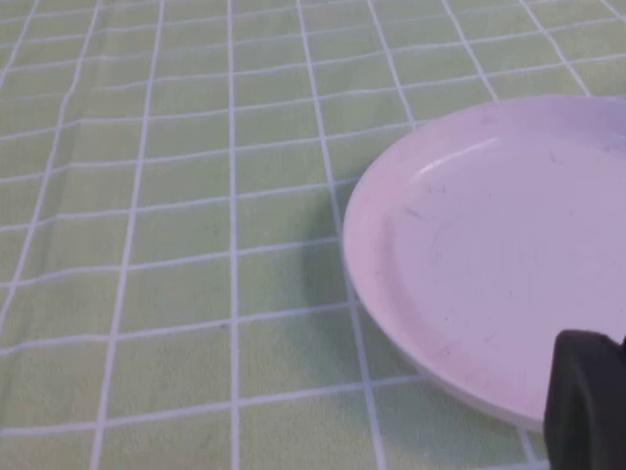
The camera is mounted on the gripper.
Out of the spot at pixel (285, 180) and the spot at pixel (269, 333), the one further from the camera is the spot at pixel (285, 180).
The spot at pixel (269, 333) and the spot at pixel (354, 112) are 6.3 in apart.
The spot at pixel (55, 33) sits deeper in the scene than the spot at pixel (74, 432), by 9.6 in.
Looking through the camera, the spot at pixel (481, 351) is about 10.4 in away.
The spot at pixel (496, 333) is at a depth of 10.6 in.
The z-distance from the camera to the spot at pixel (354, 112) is 15.7 in.
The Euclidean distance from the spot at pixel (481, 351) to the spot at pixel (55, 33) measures 15.1 in.
